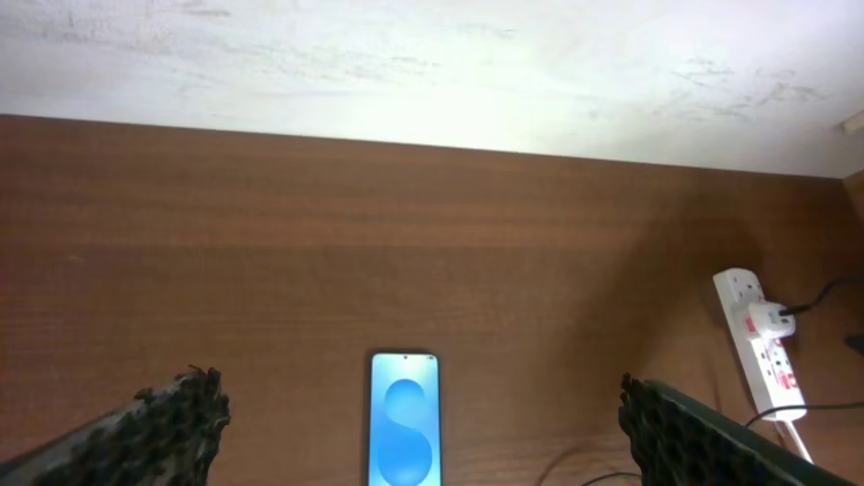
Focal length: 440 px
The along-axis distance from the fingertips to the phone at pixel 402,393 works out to 27.5 centimetres.
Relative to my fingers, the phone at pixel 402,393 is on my left.
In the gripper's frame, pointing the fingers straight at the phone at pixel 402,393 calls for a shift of 3.1 centimetres to the left and 27.3 centimetres down.
